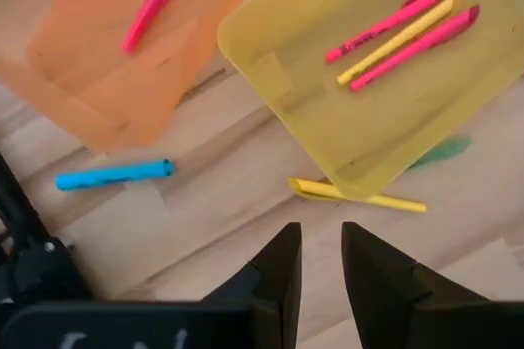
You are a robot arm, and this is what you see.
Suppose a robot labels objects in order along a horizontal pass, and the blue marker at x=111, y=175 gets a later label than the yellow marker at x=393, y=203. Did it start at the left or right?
Right.
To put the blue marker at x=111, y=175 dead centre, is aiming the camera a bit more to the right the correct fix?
No.
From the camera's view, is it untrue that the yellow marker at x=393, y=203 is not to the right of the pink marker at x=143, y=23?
Yes.
